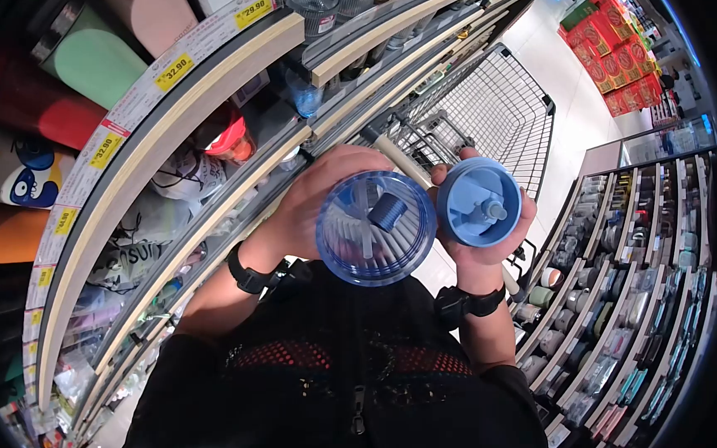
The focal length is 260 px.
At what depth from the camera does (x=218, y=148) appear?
32.3 cm

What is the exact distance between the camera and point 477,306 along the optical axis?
0.310 m

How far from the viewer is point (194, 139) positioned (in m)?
0.312

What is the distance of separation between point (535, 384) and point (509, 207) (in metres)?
1.307

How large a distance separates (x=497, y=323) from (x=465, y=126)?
3.106 ft

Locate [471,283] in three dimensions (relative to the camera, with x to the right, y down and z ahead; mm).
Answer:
(149, 78, 309)

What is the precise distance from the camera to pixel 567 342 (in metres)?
0.900

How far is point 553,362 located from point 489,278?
121.8cm

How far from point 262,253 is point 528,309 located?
1.682 metres

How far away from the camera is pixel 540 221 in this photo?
5.146 feet

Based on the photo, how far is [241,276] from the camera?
0.270 meters

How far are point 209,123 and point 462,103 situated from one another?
3.483ft

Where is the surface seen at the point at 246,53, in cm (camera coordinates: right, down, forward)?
(-8.9, -14.0, 16.2)

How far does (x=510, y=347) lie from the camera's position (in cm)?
32.2

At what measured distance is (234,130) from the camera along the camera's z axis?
1.075 ft

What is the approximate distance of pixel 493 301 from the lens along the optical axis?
304mm

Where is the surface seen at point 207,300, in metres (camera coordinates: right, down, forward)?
(-0.192, 0.102, 0.282)
